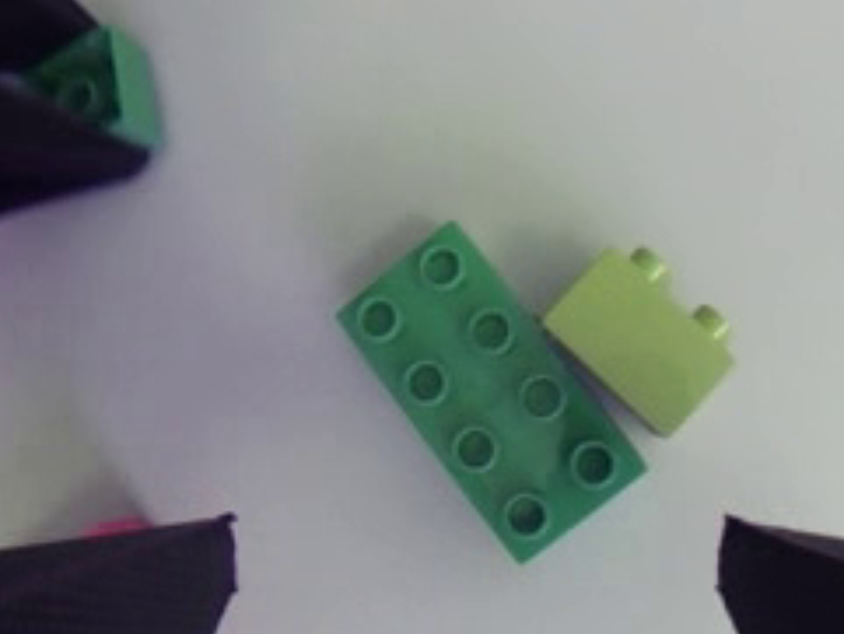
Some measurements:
Input: real length of the small lime brick @ [646, 331]?
(A) 5.5 cm
(B) 3.0 cm
Output: (B) 3.0 cm
Input: The small lime brick @ [646, 331] and the small green brick @ [99, 78]: which one is nearer to the camera?
(A) the small green brick
(B) the small lime brick
Output: (B) the small lime brick
Input: Measure the small green brick @ [99, 78] to the small lime brick @ [646, 331], straight line.
(A) 28.9 cm
(B) 7.4 cm
(C) 14.7 cm
Output: (C) 14.7 cm
Input: For a two-finger grasp, how wide is the small lime brick @ [646, 331]?
(A) 2.0 cm
(B) 3.2 cm
Output: (A) 2.0 cm
Input: Looking at this photo, what's the depth of the large dark green brick @ [488, 397]?
(A) 8.6 cm
(B) 4.8 cm
(C) 15.3 cm
Output: (C) 15.3 cm
